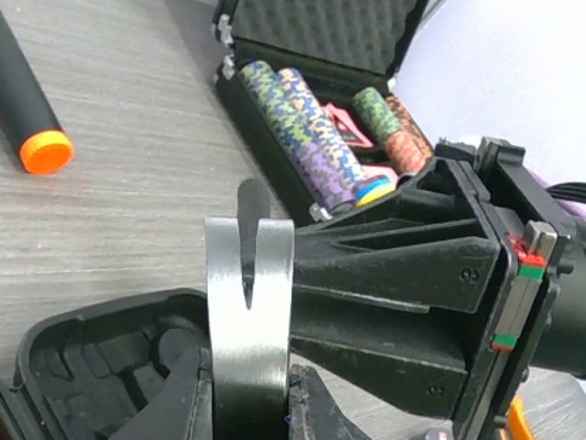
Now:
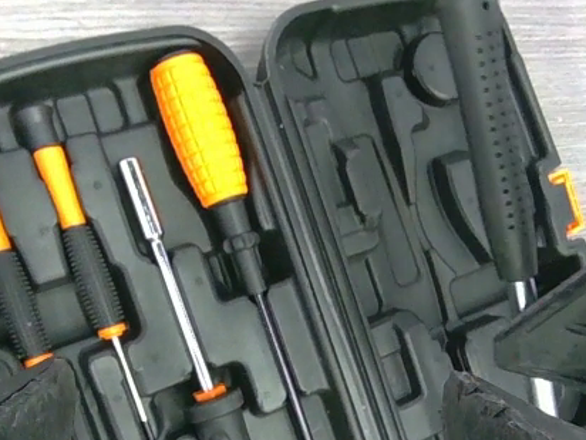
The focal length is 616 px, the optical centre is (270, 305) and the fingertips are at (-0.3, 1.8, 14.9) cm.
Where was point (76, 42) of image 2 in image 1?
out of view
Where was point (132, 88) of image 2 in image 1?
out of view
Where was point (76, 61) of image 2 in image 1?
out of view
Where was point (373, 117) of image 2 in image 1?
[131, 404]
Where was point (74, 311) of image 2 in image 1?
out of view
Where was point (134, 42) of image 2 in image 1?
out of view
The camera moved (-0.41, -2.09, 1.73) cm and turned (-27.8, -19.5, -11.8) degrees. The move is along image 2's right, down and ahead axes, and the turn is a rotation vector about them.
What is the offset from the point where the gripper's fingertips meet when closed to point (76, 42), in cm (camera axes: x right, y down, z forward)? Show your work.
Match in image 1: out of view, so can't triangulate
Depth by eye ≈ 23.9 cm
Right of the camera = (x - centre x) * depth / focal length = (76 - 270) * 23.9 / 616 = -7.5 cm
Down from the camera = (y - centre y) * depth / focal length = (42 - 305) * 23.9 / 616 = -10.2 cm
From the fingertips = (right, down, depth) - fingertips = (-7.5, -10.2, 23.9) - (-0.3, 1.8, 14.9) = (-7.2, -12.0, 9.0) cm
If I closed now, would that point be between the fingertips? no
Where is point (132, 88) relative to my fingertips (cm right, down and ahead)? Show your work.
Match in image 1: out of view, so can't triangulate
Depth by eye ≈ 26.6 cm
Right of the camera = (x - centre x) * depth / focal length = (132 - 270) * 26.6 / 616 = -6.0 cm
Down from the camera = (y - centre y) * depth / focal length = (88 - 305) * 26.6 / 616 = -9.4 cm
From the fingertips = (right, down, depth) - fingertips = (-6.0, -9.4, 26.6) - (-0.3, 1.8, 14.9) = (-5.7, -11.2, 11.7) cm
If I closed now, would that point be between the fingertips? no
